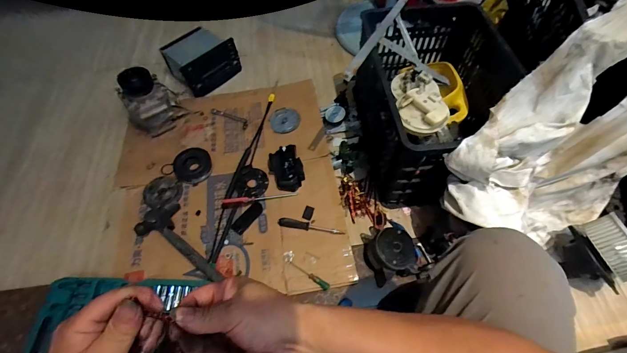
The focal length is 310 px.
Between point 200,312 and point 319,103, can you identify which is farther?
point 319,103

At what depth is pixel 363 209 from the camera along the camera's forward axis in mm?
870

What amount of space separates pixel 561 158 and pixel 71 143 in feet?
4.65

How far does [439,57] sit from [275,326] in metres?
1.04

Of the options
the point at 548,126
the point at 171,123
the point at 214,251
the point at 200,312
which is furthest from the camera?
the point at 171,123

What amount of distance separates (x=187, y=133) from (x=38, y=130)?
50.9cm

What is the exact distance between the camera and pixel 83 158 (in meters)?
1.00

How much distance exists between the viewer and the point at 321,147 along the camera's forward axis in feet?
3.18

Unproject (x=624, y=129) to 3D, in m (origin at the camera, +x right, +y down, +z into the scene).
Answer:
(0.652, -0.099, 0.657)

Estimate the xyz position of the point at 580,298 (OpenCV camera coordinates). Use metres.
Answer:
(0.631, 0.290, 0.742)

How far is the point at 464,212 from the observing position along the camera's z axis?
0.65 metres

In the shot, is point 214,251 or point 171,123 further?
point 171,123

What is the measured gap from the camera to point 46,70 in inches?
50.64

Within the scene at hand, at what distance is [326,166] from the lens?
0.91m

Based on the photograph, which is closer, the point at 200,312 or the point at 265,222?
the point at 200,312

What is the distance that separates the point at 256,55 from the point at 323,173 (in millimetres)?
676

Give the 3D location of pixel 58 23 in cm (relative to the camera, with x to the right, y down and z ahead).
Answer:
(-112.1, -67.4, 137.8)

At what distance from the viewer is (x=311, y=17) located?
4.482 ft

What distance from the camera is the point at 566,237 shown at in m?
0.80

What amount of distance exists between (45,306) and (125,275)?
17.7 cm

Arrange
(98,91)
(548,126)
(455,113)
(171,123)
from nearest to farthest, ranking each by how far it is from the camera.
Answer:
(548,126) → (455,113) → (171,123) → (98,91)

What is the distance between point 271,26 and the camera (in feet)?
4.46

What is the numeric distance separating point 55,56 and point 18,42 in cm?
13.9
